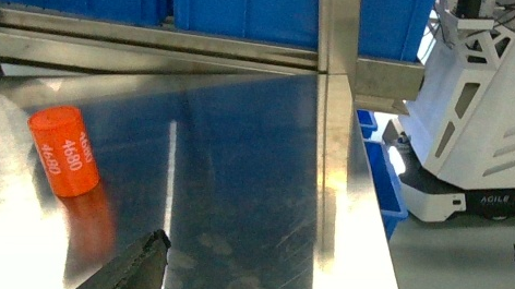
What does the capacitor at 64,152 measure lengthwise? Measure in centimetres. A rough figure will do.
10
